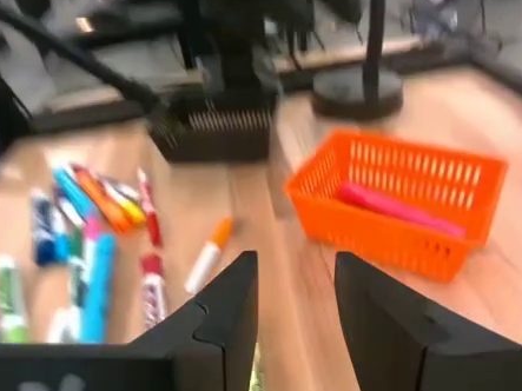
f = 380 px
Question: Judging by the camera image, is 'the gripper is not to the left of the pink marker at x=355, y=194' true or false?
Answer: false

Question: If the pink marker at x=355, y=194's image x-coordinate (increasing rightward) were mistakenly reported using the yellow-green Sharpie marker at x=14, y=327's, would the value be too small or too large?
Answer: too small

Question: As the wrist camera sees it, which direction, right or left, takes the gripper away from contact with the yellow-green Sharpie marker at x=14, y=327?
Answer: right

